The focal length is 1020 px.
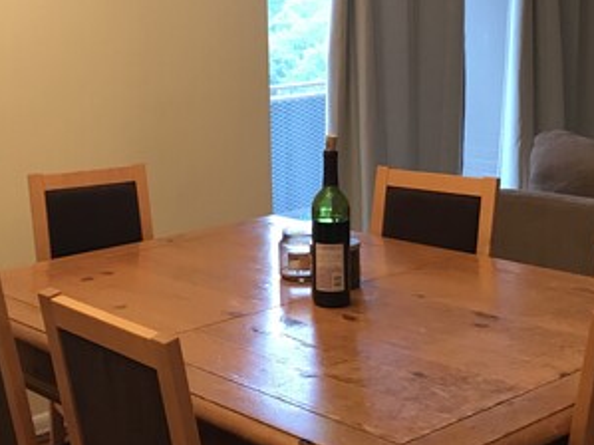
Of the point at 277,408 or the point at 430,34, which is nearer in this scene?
the point at 277,408

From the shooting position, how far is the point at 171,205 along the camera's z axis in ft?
12.1

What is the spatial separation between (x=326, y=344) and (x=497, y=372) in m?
0.30

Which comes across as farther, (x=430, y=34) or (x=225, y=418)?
(x=430, y=34)

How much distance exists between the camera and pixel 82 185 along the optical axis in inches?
107

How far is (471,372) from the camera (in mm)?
1678

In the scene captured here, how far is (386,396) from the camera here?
1580 millimetres

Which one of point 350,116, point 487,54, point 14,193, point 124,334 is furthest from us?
point 487,54

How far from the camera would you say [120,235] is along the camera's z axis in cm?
278

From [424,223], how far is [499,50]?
2.74 meters

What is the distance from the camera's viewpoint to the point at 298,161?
177 inches

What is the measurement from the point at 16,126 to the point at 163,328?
1538 mm

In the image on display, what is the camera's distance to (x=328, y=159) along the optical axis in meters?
1.97

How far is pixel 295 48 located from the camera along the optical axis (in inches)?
172

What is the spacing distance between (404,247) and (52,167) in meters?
1.33

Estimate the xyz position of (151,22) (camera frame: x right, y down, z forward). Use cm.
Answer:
(-51, -70, 353)

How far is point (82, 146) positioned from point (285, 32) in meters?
1.25

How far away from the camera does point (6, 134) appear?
319cm

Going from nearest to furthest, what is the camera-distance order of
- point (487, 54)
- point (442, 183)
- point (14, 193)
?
point (442, 183), point (14, 193), point (487, 54)

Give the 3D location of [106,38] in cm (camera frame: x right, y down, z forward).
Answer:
(-65, -62, 340)

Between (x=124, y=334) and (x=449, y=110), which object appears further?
(x=449, y=110)

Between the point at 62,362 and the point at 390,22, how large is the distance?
2.98m

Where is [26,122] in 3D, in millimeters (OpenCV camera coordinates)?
(-873, -323, 3235)
